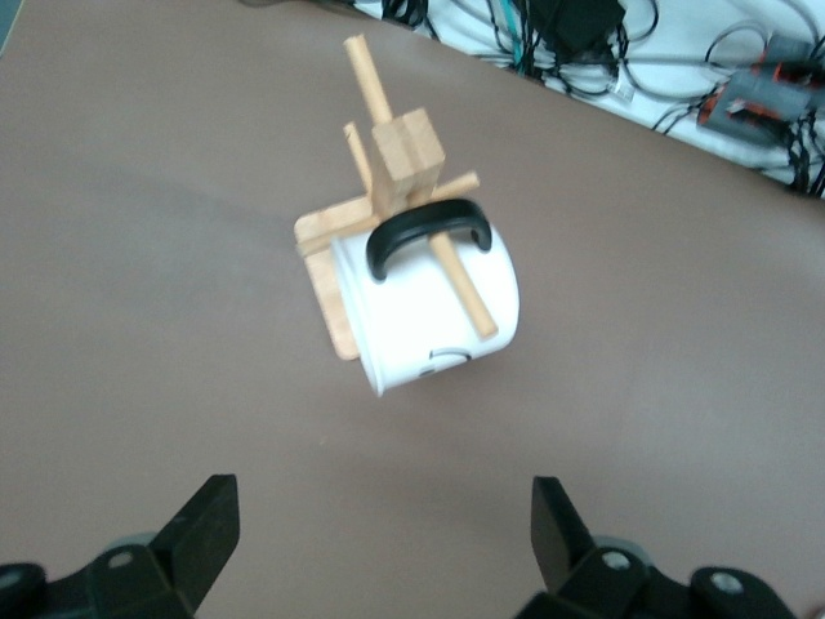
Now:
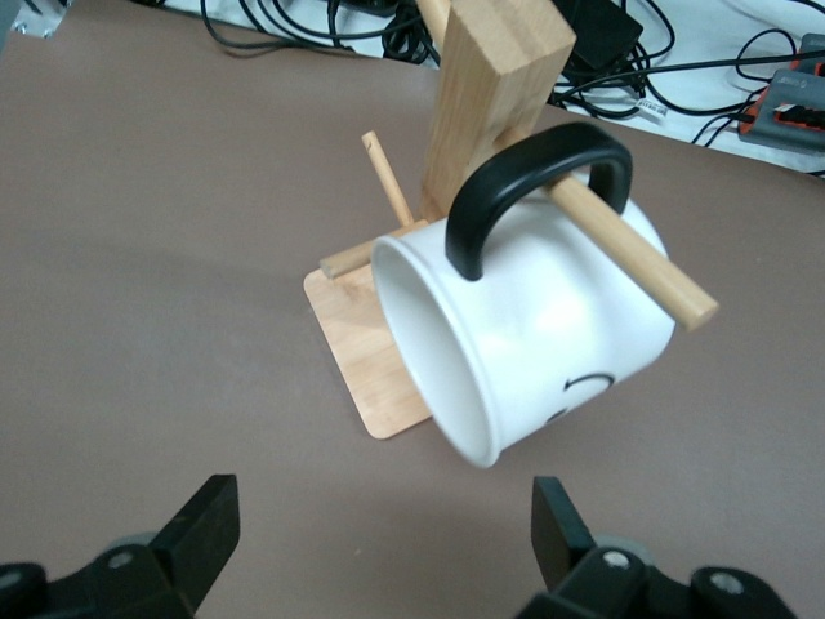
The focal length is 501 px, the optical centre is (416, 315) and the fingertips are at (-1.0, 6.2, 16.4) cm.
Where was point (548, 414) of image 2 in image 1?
[420, 372]
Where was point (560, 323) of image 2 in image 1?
[431, 317]
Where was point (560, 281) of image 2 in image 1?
[435, 292]
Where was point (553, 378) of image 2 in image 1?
[423, 350]
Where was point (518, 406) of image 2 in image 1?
[397, 366]
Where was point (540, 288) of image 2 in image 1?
[422, 292]
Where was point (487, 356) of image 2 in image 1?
[378, 334]
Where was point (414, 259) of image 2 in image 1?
[344, 262]
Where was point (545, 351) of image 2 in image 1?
[420, 335]
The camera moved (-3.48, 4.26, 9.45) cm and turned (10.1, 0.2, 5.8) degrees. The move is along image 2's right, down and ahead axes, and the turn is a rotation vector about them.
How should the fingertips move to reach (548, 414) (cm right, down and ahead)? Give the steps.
Same point in image 1: (420, 372)
Lens distortion: small
Corrected for the turn = (420, 372) rotated by (-10.1, -0.2, -5.8) degrees = (429, 463)
Shift in x = 429 - 548 = -119 px
Pixels from centre = 429 - 416 = 13 px
Depth = (focal length · move right - pixels from centre · move ahead) / shift = (501 · (-3.48) - 13 · 9.45) / (-119) = (-1743.48 - 122.85) / (-119) = -1866.33 / (-119) = 15.7 cm
Right of the camera = (x - centre x) · depth / focal length = (548 - 416) · 15.7 / 501 = 4.1 cm
Down from the camera = (y - centre y) · depth / focal length = (414 - 315) · 15.7 / 501 = 3.1 cm
Offset = (right, down, depth) - fingertips = (4.1, 3.1, 15.7) - (-1.0, 6.2, 16.4) = (5.1, -3.1, -0.7) cm
Between the fingers? no
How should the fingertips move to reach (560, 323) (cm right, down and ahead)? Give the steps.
Same point in image 1: (431, 317)
Lens distortion: small
Corrected for the turn = (431, 317) rotated by (-10.1, -0.2, -5.8) degrees = (434, 405)
Shift in x = 434 - 560 = -126 px
Pixels from centre = 434 - 416 = 18 px
Depth = (focal length · move right - pixels from centre · move ahead) / shift = (501 · (-3.48) - 18 · 9.45) / (-126) = (-1743.48 - 170.1) / (-126) = -1913.58 / (-126) = 15.2 cm
Right of the camera = (x - centre x) · depth / focal length = (560 - 416) · 15.2 / 501 = 4.4 cm
Down from the camera = (y - centre y) · depth / focal length = (323 - 315) · 15.2 / 501 = 0.2 cm
Offset = (right, down, depth) - fingertips = (4.4, 0.2, 15.2) - (-1.0, 6.2, 16.4) = (5.4, -6.0, -1.2) cm
Between the fingers? no
